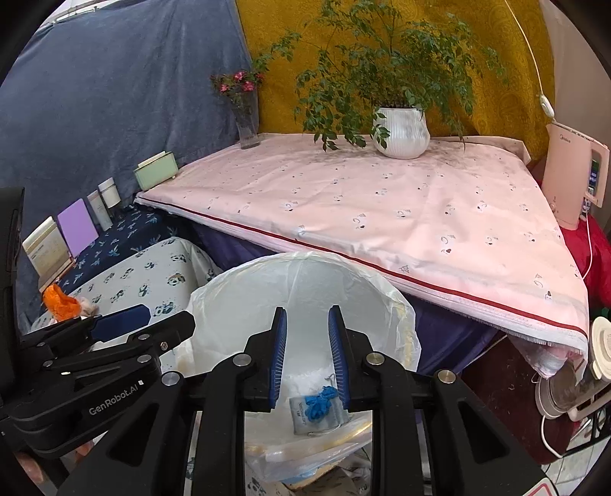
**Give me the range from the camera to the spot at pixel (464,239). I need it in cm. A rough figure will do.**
25 cm

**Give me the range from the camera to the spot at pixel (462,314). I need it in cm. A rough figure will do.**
20 cm

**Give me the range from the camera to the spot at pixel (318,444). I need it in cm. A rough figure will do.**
13 cm

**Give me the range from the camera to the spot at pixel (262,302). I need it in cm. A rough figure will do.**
34 cm

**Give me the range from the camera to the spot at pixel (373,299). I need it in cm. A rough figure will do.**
27 cm

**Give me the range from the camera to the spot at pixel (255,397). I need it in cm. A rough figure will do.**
6 cm

